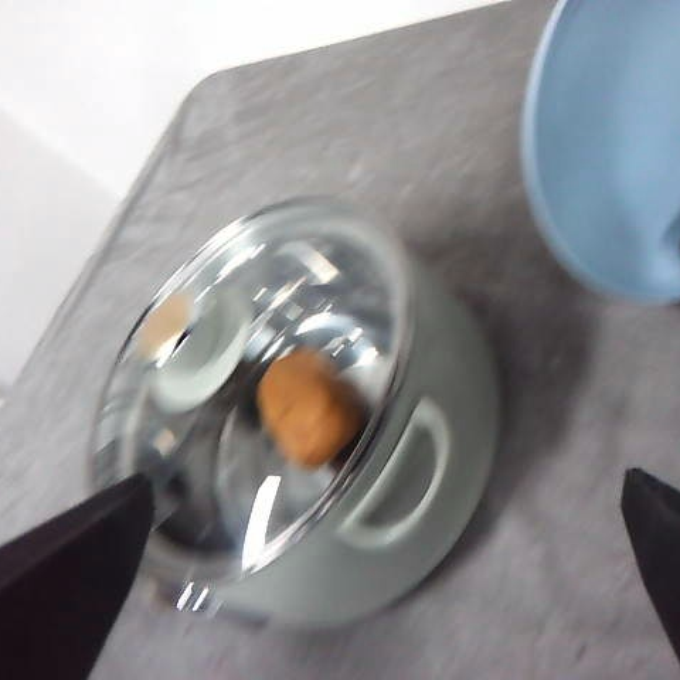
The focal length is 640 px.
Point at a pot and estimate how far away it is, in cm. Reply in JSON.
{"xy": [272, 541], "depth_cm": 31.0}
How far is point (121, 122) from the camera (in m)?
1.222
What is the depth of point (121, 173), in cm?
144.9
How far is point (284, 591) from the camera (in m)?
0.329
